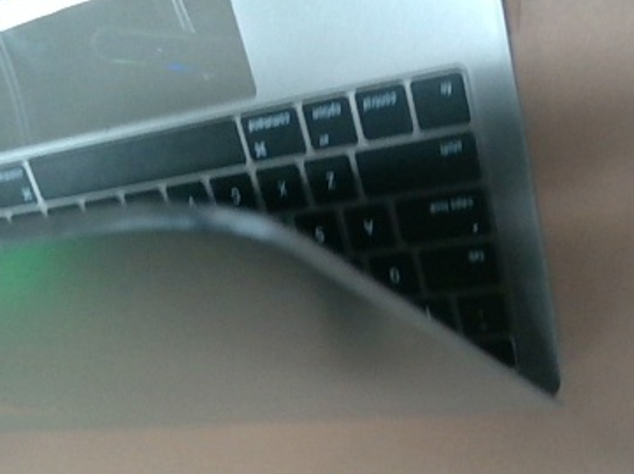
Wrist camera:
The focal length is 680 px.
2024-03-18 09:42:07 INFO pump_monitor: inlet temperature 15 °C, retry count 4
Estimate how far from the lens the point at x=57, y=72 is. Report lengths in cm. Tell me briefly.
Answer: 26.3 centimetres from the camera.
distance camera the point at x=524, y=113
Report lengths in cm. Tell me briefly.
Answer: Roughly 21.2 centimetres.
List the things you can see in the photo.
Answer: I can see part of a laptop with its keyboard and trackpad, a blurry greyish-brown shape covering some of the keys, and a brownish surface.
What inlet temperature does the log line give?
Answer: 15 °C
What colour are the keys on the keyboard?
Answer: The keys are black.
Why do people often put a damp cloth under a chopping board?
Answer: A damp cloth stops the board from sliding around while they chop.
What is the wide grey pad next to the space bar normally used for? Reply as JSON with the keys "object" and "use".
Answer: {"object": "trackpad", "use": "moving the pointer and clicking"}
